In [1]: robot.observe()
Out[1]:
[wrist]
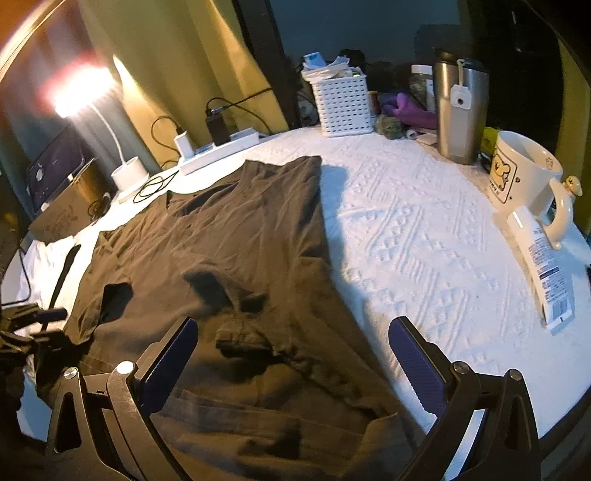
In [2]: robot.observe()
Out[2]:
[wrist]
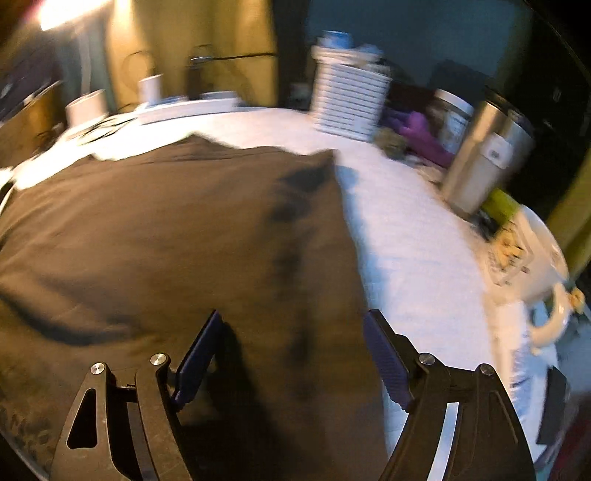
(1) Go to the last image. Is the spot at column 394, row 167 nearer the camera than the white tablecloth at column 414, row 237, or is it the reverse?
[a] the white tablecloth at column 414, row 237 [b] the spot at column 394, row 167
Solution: [a]
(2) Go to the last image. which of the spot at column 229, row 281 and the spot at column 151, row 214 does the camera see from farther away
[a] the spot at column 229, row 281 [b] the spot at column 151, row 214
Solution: [b]
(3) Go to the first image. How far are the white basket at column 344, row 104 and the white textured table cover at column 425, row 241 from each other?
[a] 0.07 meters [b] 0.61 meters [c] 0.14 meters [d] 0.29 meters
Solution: [d]
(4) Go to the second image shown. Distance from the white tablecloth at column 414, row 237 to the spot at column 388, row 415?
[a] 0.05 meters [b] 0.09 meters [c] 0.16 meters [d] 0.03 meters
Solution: [c]
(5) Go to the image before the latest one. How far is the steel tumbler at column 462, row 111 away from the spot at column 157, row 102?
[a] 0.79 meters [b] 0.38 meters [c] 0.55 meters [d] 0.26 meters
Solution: [c]
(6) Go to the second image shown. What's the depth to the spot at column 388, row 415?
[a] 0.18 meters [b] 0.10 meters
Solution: [b]
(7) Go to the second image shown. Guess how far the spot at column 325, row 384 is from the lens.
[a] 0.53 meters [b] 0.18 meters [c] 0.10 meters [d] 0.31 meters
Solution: [c]
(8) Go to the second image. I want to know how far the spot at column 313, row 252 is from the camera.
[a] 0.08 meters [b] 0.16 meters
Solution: [b]
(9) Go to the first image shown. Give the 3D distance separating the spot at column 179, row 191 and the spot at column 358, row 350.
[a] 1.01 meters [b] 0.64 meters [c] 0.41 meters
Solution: [c]
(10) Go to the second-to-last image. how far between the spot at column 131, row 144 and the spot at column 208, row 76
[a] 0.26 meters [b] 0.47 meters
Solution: [a]
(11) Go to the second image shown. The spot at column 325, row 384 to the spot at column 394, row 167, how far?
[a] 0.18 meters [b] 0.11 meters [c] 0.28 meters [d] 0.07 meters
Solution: [c]
